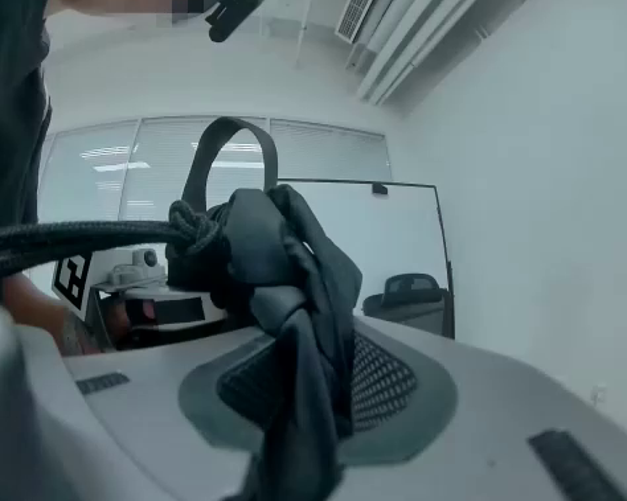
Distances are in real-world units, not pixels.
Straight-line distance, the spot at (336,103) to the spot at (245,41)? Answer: 1232 millimetres.
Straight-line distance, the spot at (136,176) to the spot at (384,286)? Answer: 1873 millimetres.
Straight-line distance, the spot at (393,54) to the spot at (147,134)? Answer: 2154 millimetres.
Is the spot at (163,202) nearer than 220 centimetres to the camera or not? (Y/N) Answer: Y.
